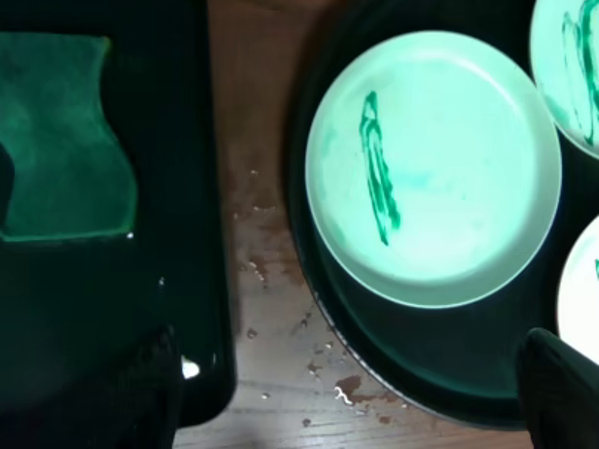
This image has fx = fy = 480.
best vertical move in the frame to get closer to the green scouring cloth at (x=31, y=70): up
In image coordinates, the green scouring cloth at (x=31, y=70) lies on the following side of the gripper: left.
